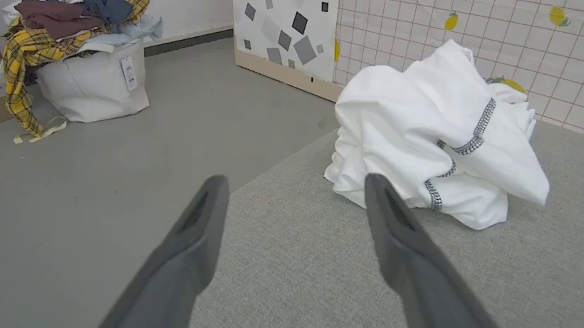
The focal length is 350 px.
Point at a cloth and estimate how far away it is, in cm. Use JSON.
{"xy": [436, 128], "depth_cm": 27.3}
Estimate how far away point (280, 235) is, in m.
0.30
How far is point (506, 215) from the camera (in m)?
0.29
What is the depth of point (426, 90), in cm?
33.4
